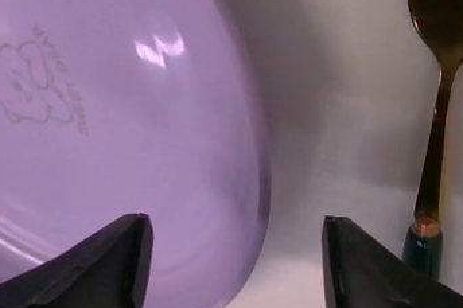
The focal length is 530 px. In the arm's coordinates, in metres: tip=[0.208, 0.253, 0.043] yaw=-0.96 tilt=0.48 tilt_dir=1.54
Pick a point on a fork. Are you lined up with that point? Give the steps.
Fork: pixel (446, 43)
Spot straight below the gripper: (266, 182)
Offset right in the picture ≈ 0.045 m
Offset up in the picture ≈ 0.052 m
Picture right, in the arm's axes = (cos(yaw), sin(yaw)) = (cos(-0.96), sin(-0.96)) = (0.574, -0.819)
Picture up, in the arm's axes = (-sin(yaw), cos(yaw)) = (0.819, 0.574)
Move = offset right × picture right + offset up × picture up = 0.045 × (0.574, -0.819) + 0.052 × (0.819, 0.574) = (0.068, -0.007) m
New position = tip + move = (0.208, 0.253) + (0.068, -0.007) = (0.276, 0.246) m
Length of the move = √(0.068² + (-0.007)²) = 0.068 m
Lined up (within 0.02 m)? 0.068 ≥ 0.02, so no
